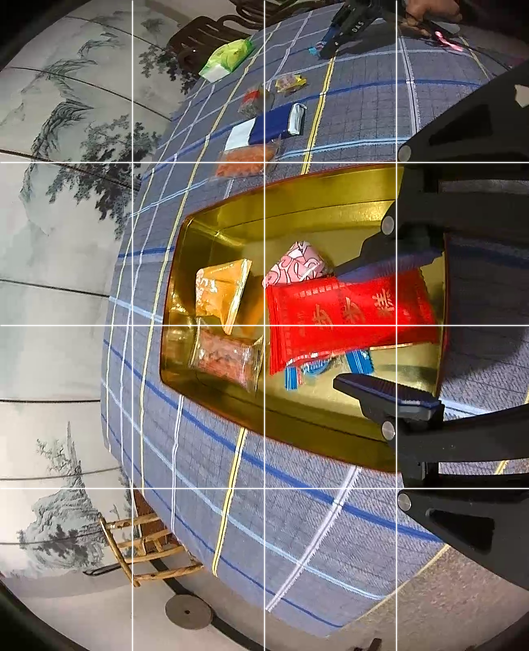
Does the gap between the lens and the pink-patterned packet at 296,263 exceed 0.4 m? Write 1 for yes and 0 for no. 0
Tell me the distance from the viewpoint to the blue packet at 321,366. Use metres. 0.16 m
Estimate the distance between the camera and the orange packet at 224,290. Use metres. 0.22 m
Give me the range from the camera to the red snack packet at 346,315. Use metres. 0.15 m
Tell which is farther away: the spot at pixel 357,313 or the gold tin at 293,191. The gold tin at 293,191
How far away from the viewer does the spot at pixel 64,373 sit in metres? 0.78 m
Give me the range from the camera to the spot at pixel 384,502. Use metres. 0.14 m
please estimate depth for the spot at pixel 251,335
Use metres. 0.23 m
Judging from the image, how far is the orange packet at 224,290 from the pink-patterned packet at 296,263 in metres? 0.07 m
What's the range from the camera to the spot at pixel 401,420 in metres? 0.07 m
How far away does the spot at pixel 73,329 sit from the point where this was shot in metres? 0.80 m
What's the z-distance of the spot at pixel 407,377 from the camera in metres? 0.15 m
